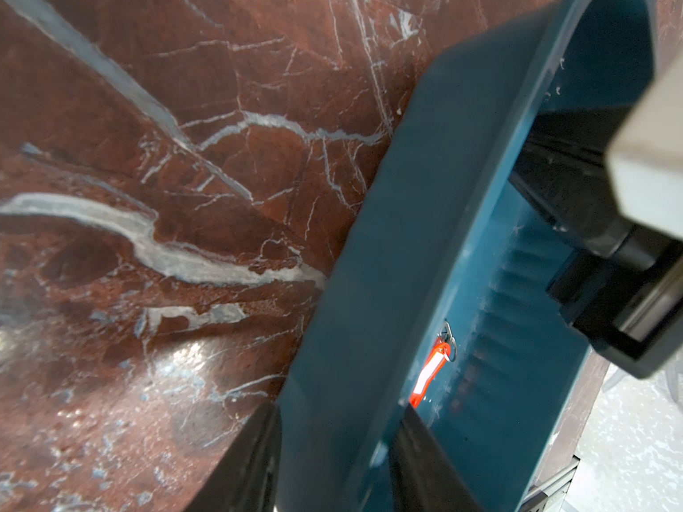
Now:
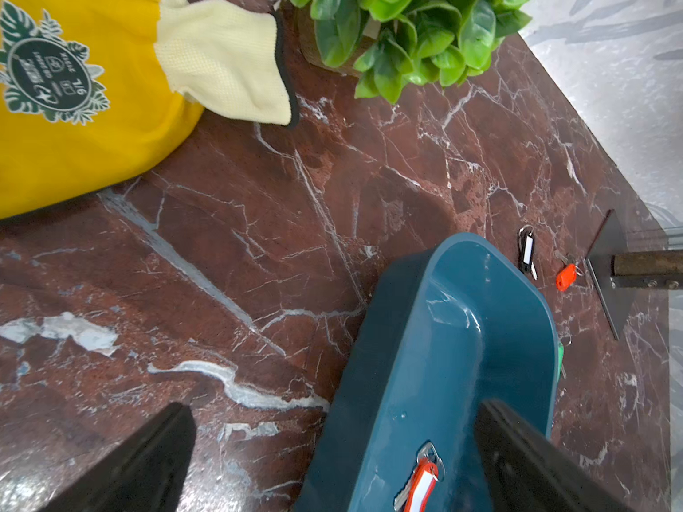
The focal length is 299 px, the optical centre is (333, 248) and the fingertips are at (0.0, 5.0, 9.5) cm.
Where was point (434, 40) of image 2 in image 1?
out of view
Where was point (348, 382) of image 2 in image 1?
[362, 244]
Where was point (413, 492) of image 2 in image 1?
[420, 373]
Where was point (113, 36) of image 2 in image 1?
out of view
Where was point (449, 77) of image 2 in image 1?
out of view
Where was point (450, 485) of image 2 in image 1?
[459, 364]
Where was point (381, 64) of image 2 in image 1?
out of view
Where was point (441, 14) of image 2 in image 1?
out of view
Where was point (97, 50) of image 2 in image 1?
out of view
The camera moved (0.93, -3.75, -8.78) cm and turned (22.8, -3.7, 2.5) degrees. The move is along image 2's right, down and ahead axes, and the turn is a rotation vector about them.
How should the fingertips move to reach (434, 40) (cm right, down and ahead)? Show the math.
In image 1: out of view, so can't triangulate
Depth by eye ≈ 13.3 cm
Right of the camera ≈ 4.5 cm
Down from the camera ≈ -8.7 cm
Offset = (right, down, depth) − fingertips = (4.5, -8.7, 13.3) − (0.0, 5.0, 9.5) = (4.5, -13.7, 3.8) cm
Is that point where the fingertips would close? no
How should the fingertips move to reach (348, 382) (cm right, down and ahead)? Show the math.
In image 1: (362, 244)
Lens distortion: small
Corrected for the turn = (362, 244) rotated by (-22.8, 3.7, -2.5) degrees = (388, 368)
Shift in x = 388 − 348 = 40 px
Pixels from centre = 388 − 333 = 55 px
Depth = (focal length × move right − pixels from centre × move ahead) / shift = (299 × 0.93 − 55 × (-8.78)) / 40 = (278.07 − (-482.9)) / 40 = 760.97 / 40 = 19.0 cm
Right of the camera ≈ 1.0 cm
Down from the camera ≈ 8.0 cm
Offset = (right, down, depth) − fingertips = (1.0, 8.0, 19.0) − (0.0, 5.0, 9.5) = (1.0, 3.0, 9.5) cm
Is that point where the fingertips would close? no
